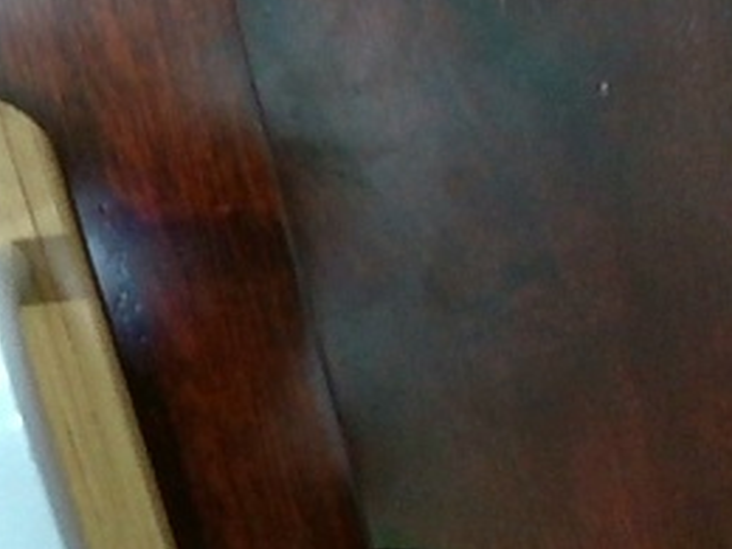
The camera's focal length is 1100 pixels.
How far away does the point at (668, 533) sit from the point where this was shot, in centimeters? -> ~20.4 cm
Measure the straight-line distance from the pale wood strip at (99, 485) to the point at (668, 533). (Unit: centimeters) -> ~11.6 cm
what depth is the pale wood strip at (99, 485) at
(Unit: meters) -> ~0.131 m
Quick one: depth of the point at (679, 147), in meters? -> ~0.195 m
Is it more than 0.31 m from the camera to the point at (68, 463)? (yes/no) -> no
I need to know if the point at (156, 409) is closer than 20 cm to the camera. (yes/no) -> yes
